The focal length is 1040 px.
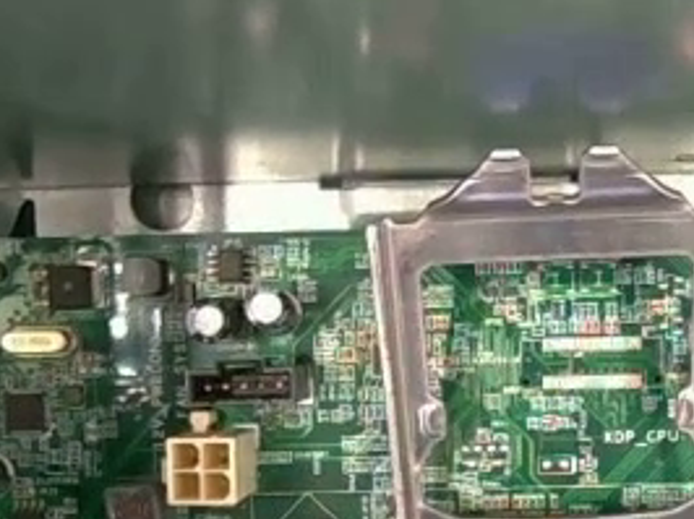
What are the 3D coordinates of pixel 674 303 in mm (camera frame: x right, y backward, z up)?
(50, -152, -6)

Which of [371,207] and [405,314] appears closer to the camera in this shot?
[405,314]

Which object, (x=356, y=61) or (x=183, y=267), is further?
(x=183, y=267)

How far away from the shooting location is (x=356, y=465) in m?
0.158

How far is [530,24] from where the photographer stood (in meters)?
0.083

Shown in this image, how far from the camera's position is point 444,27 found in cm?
8.5

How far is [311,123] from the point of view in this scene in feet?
0.403

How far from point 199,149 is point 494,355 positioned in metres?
0.052

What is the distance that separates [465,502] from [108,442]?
56 millimetres

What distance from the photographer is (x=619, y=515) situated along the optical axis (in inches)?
5.79

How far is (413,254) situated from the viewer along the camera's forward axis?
0.449ft

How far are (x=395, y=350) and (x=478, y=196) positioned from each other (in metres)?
0.024

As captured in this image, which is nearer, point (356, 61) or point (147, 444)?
point (356, 61)

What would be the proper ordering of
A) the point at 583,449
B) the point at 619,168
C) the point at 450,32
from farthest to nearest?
the point at 583,449 → the point at 619,168 → the point at 450,32

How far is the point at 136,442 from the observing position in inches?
6.43

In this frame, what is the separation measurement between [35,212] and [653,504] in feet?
0.355

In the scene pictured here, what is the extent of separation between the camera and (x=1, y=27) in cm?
8.7

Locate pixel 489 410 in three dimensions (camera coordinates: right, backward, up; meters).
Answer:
(0.022, -0.155, -0.023)

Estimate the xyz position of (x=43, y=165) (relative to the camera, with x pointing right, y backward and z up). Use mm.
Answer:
(-41, -153, 12)

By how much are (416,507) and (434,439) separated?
0.011 metres

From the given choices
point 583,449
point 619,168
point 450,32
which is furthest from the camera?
point 583,449

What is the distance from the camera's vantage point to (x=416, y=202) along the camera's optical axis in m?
0.165

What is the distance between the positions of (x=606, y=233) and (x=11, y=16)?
75 mm
